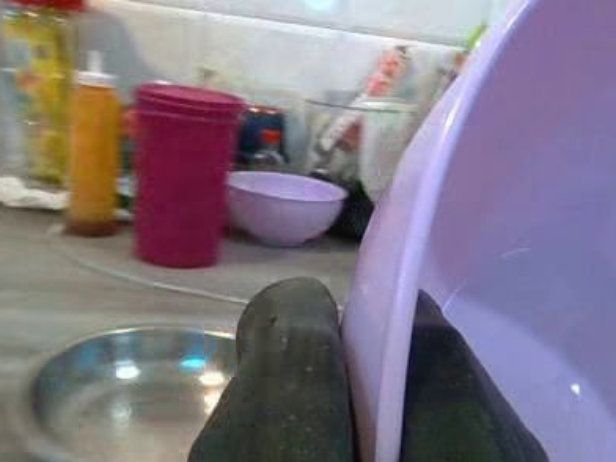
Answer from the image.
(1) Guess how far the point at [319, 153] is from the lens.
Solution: 81.9 centimeters.
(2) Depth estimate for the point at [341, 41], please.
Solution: 85.3 centimeters.
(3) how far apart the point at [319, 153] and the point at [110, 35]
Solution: 33.1 centimeters.
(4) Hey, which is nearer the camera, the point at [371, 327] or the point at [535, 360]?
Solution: The point at [371, 327].
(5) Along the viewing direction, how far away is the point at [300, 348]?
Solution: 6.9 centimeters.
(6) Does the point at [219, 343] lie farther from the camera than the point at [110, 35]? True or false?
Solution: False.
